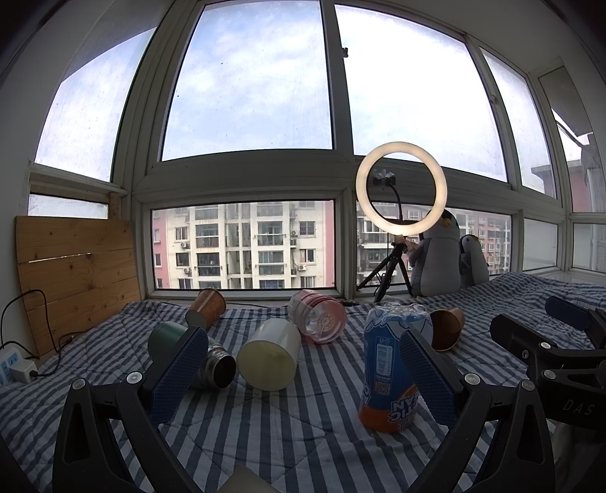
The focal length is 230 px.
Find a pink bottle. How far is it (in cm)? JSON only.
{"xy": [318, 315], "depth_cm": 39.9}
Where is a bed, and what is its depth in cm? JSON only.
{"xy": [265, 429], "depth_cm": 19.5}
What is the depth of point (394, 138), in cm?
73.7
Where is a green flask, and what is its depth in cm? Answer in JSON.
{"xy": [165, 339], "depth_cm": 26.7}
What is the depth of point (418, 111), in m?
0.729
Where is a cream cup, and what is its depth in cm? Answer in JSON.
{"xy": [271, 355], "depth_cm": 26.4}
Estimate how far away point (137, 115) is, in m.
0.575
